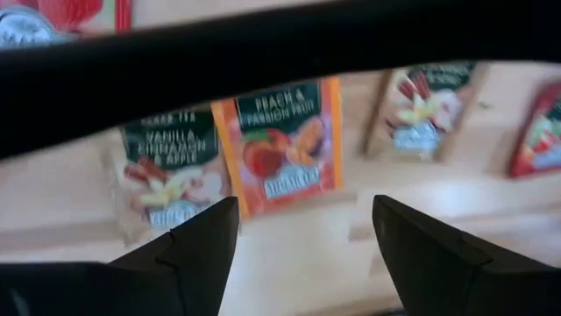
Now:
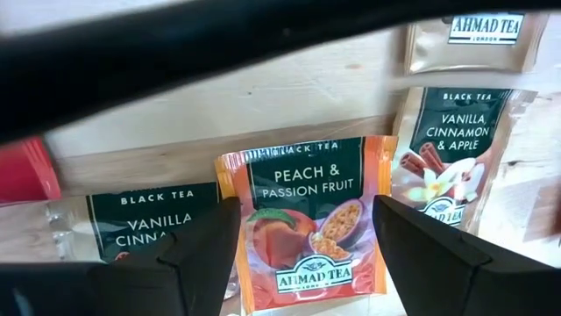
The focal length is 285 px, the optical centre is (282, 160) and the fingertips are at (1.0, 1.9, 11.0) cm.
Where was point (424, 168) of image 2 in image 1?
[414, 92]
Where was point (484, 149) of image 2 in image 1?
[464, 88]
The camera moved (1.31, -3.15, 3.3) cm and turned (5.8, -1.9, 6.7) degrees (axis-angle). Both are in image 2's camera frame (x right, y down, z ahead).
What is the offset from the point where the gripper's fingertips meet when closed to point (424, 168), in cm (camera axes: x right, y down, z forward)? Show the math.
Match in image 1: (414, 92)
Lens distortion: small
With the camera's turn undone = (414, 92) rotated by (-5.8, 1.9, -6.7) degrees = (415, 106)
Parallax in y = 106 − 168 = -62 px
Pixels from centre = 106 − 160 = -54 px
Depth = (focal length × move down − pixels from centre × move ahead) / parallax = (285 × (-3.15) − (-54) × 3.3) / (-62) = (-897.75 − (-178.2)) / (-62) = -719.55 / (-62) = 11.6 cm
Right of the camera = (x − centre x) × depth / focal length = (424 − 282) × 11.6 / 285 = 5.8 cm
Down from the camera = (y − centre y) × depth / focal length = (168 − 160) × 11.6 / 285 = 0.3 cm
From the fingertips = (right, down, depth) − fingertips = (5.8, 0.3, 11.6) − (1.0, 1.9, 11.0) = (4.8, -1.6, 0.6) cm
Would the fingertips close on that exact spot? maybe
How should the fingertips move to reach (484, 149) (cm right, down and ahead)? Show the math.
Match in image 1: (464, 88)
Lens distortion: small
With the camera's turn undone = (464, 88) rotated by (-5.8, 1.9, -6.7) degrees = (465, 96)
Parallax in y = 96 − 149 = -53 px
Pixels from centre = 96 − 160 = -64 px
Depth = (focal length × move down − pixels from centre × move ahead) / parallax = (285 × (-3.15) − (-64) × 3.3) / (-53) = (-897.75 − (-211.2)) / (-53) = -686.55 / (-53) = 13.0 cm
Right of the camera = (x − centre x) × depth / focal length = (484 − 282) × 13.0 / 285 = 9.2 cm
Down from the camera = (y − centre y) × depth / focal length = (149 − 160) × 13.0 / 285 = -0.5 cm
From the fingertips = (right, down, depth) − fingertips = (9.2, -0.5, 13.0) − (1.0, 1.9, 11.0) = (8.2, -2.4, 2.0) cm
Would the fingertips close on that exact spot? no
